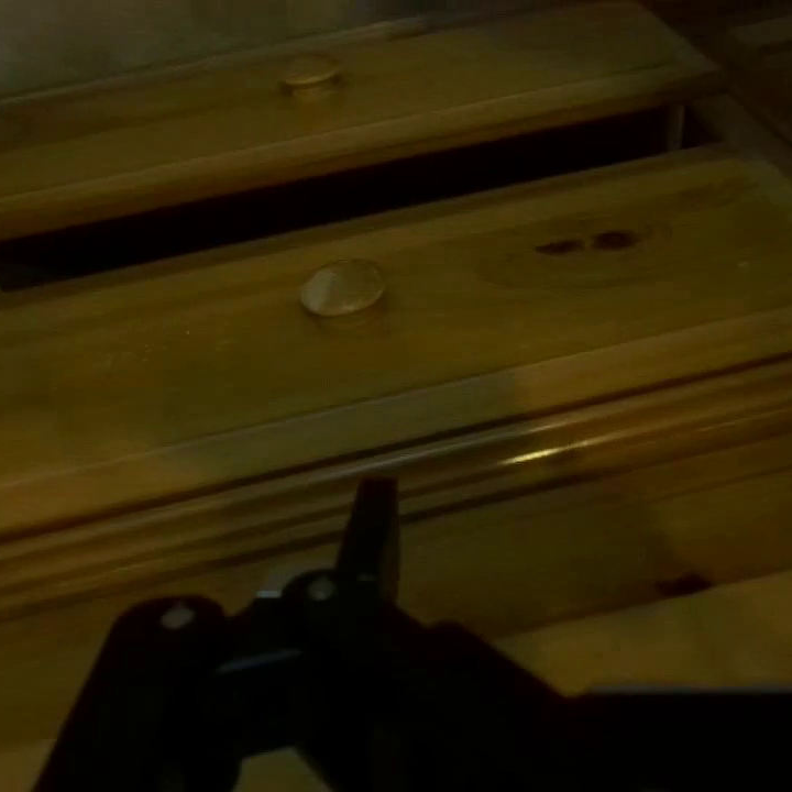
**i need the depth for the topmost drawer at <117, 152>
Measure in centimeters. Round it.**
54 cm.

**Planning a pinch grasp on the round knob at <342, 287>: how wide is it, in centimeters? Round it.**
4 cm.

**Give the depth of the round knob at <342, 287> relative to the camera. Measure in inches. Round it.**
16 in.

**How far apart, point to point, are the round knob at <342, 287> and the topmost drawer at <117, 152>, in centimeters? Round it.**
24 cm.

